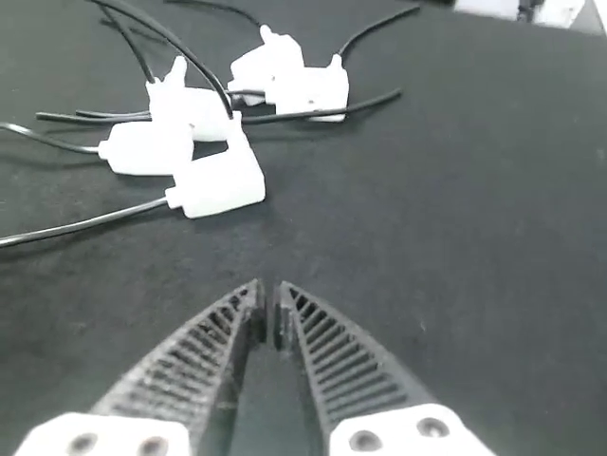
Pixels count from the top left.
Q1. nearer the camera? the point at 336,408 or the point at 276,26
Answer in a sentence.
A1. The point at 336,408 is closest.

Q2. The point at 217,122 further away than the point at 220,262? Answer yes or no.
A2. yes

Q3. Estimate the distance between the camera and the white plugs @ 219,183. Roughly is fine. Answer in a sentence.
A3. The white plugs @ 219,183 sit about 241 millimeters away.

Q4. Compute the depth of the point at 479,206 in camera coordinates. Roughly is fine. Tell me briefly.
A4. Somewhere near 252 millimeters.

